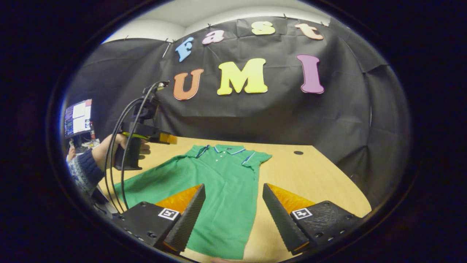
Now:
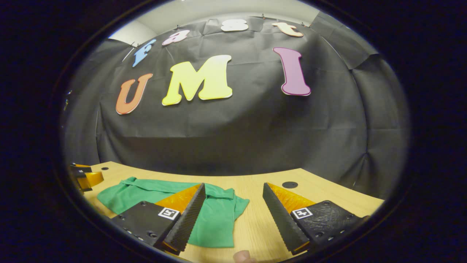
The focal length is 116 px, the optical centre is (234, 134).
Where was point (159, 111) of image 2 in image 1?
[214, 98]
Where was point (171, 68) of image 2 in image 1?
[219, 66]
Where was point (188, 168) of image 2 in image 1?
[237, 137]
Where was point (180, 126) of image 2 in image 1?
[233, 110]
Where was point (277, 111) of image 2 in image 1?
[297, 104]
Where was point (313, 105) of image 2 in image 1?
[326, 100]
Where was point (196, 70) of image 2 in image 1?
[240, 70]
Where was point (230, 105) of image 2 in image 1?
[266, 97]
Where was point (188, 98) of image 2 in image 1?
[237, 91]
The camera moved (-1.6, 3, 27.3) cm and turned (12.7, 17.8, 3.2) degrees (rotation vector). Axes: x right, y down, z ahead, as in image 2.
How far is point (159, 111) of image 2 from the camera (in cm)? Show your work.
Same point in image 1: (214, 98)
Lens distortion: too large to triangulate
Depth ≈ 45.7 cm
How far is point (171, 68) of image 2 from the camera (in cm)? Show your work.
Same point in image 1: (219, 66)
Lens distortion: too large to triangulate
Depth ≈ 48.6 cm
